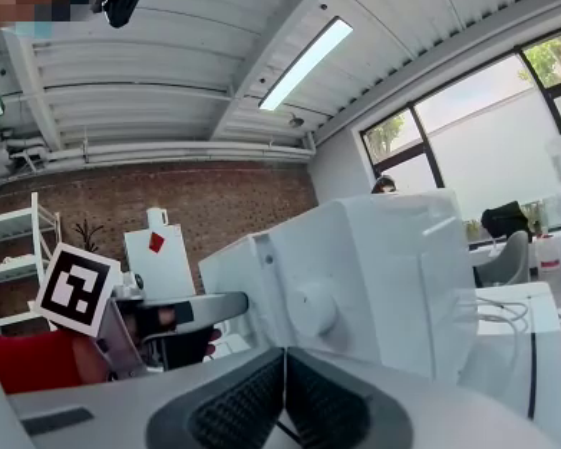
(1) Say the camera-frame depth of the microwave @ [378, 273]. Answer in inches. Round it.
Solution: 5 in
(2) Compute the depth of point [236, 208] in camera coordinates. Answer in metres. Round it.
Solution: 2.95 m
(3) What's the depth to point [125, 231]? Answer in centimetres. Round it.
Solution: 213 cm
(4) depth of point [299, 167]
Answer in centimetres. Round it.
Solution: 380 cm
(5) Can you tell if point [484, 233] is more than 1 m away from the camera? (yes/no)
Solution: yes
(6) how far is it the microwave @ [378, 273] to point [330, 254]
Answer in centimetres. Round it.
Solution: 3 cm
